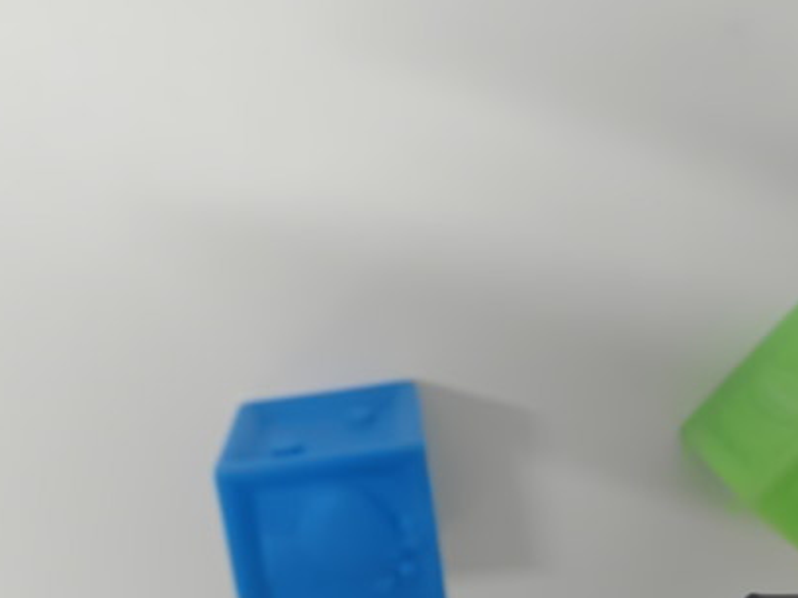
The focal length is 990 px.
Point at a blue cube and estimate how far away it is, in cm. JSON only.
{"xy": [323, 479], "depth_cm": 25.1}
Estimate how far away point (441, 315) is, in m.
0.291
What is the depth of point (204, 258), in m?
0.287
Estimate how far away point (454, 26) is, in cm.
27.0
